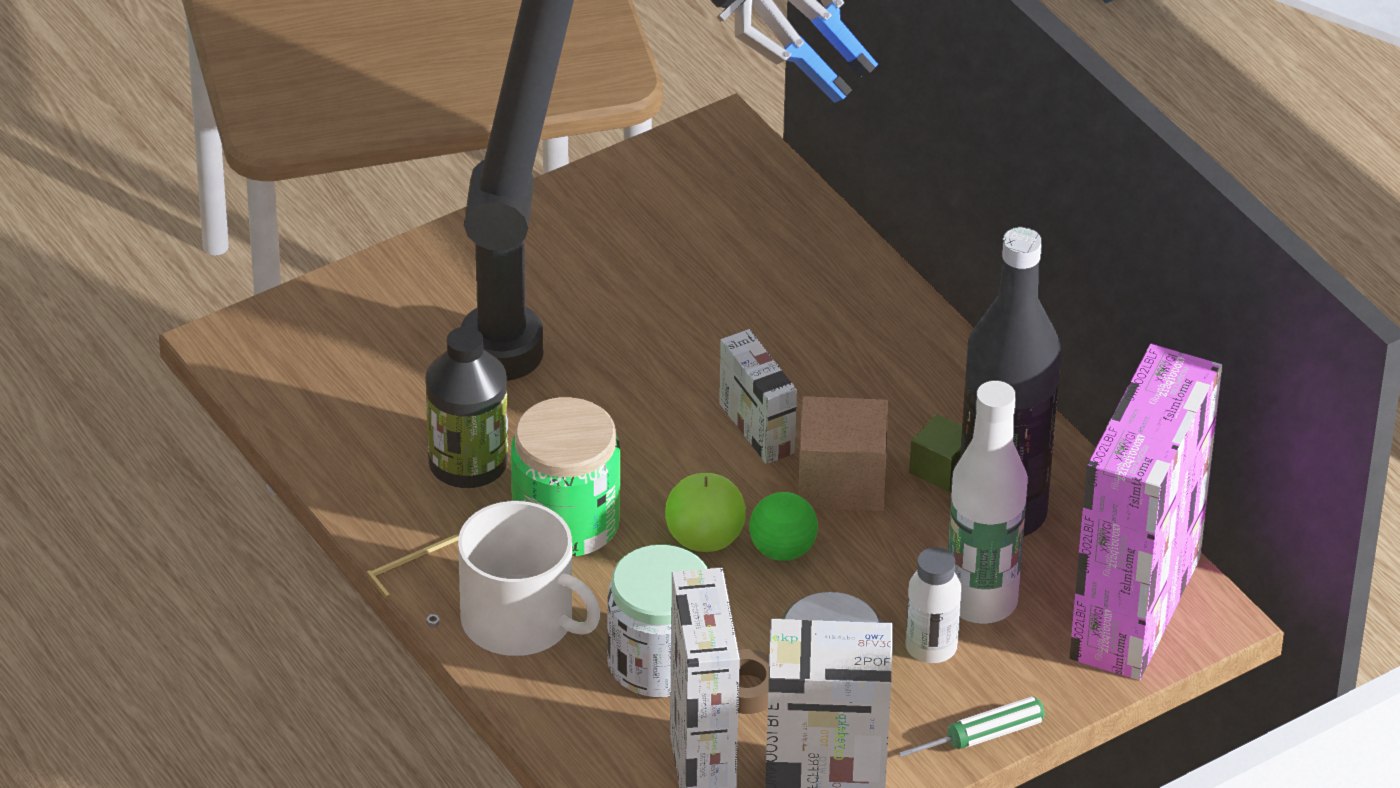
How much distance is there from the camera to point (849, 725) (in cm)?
393.0

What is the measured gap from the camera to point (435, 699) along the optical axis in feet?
16.650

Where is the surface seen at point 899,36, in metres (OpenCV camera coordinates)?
(0.175, -0.314, 4.473)

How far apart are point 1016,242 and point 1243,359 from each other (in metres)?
0.247

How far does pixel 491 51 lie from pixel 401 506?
93.5 cm

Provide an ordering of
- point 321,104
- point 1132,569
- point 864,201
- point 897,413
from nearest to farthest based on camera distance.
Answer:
point 1132,569
point 897,413
point 864,201
point 321,104

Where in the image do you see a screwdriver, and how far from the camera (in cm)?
[989,725], 406.0 cm

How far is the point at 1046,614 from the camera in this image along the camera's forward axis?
164.47 inches

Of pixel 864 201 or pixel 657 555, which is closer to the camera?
pixel 657 555

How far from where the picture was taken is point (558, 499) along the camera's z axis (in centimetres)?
416.4

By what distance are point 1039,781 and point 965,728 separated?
2.489ft

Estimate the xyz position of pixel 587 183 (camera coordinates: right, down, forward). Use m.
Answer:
(-0.101, -0.188, 4.556)

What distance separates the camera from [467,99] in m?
5.032

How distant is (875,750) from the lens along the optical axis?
3.949 metres

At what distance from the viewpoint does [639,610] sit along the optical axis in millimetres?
4040

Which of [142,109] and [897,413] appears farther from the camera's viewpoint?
[142,109]

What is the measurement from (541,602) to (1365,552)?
0.671m

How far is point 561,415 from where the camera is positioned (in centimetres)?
418.5

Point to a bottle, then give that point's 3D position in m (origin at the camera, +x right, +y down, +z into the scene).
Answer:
(466, 412), at (-0.193, 0.015, 4.214)
